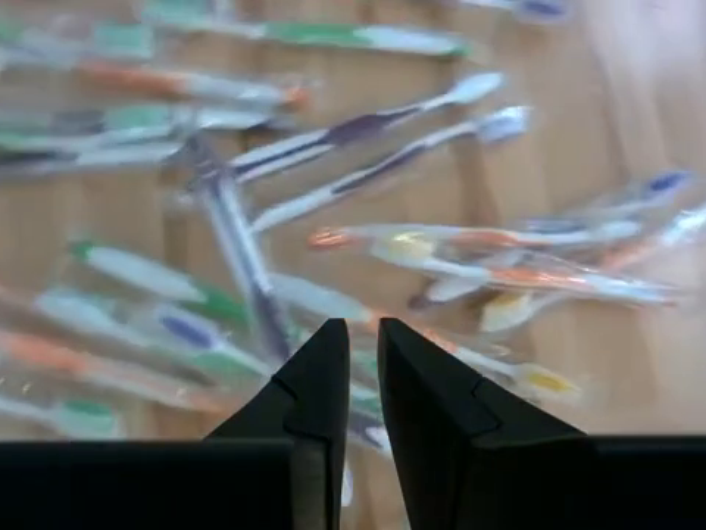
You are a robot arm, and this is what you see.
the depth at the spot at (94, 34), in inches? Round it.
About 10 in
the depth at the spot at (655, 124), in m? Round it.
About 0.31 m
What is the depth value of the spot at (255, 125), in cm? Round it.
About 25 cm
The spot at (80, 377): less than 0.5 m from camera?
Yes
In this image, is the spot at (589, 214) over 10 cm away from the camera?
Yes
